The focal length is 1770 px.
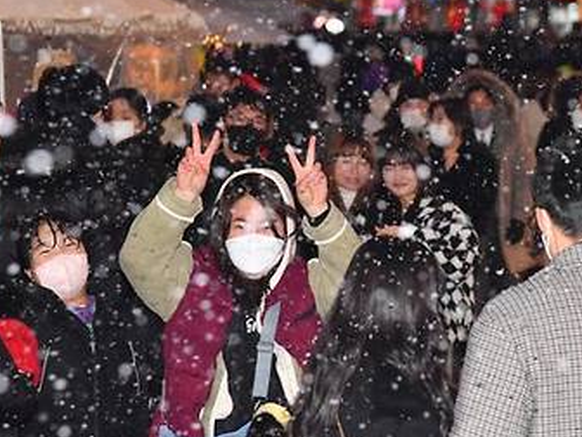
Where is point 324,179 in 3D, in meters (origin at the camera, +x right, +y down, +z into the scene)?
(0.13, -0.15, 6.67)

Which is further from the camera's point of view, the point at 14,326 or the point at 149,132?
the point at 149,132

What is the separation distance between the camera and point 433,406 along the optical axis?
508cm

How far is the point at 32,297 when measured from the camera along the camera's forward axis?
592cm

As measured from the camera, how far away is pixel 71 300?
6.34 m

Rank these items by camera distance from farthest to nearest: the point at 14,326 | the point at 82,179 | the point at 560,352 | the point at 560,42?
the point at 560,42, the point at 82,179, the point at 14,326, the point at 560,352

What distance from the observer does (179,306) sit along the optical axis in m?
6.37

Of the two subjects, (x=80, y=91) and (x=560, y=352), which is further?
(x=80, y=91)

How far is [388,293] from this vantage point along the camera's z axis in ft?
16.8

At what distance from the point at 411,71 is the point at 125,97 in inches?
378

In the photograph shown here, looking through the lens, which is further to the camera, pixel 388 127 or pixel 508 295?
pixel 388 127

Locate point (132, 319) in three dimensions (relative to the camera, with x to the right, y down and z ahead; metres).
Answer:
(-0.57, 0.37, 6.41)

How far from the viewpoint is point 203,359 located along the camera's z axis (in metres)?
6.16

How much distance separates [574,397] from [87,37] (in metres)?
12.7

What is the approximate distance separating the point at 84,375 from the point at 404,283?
136 centimetres

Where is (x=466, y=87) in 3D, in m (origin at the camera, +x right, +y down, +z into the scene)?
(1.39, -1.03, 14.03)

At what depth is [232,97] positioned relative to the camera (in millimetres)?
10438

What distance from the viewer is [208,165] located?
651cm

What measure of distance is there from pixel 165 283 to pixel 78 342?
1.83ft

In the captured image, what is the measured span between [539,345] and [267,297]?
5.78 feet

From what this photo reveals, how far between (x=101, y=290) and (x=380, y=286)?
179 centimetres

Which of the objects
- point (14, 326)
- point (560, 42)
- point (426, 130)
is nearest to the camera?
point (14, 326)

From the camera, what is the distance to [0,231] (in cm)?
684
